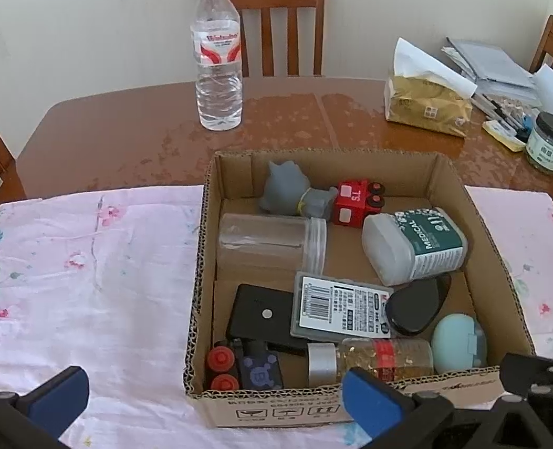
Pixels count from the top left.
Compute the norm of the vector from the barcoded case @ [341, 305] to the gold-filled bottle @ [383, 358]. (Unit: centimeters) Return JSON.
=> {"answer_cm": 6.5}
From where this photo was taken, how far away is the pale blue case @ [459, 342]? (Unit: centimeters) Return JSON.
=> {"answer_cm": 28.1}
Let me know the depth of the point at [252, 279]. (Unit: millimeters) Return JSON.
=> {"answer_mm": 340}
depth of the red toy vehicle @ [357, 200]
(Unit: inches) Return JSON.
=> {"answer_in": 15.1}
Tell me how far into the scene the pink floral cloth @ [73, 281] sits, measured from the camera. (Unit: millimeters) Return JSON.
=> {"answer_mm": 349}
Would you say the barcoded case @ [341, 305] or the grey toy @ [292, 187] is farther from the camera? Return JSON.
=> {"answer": "grey toy"}
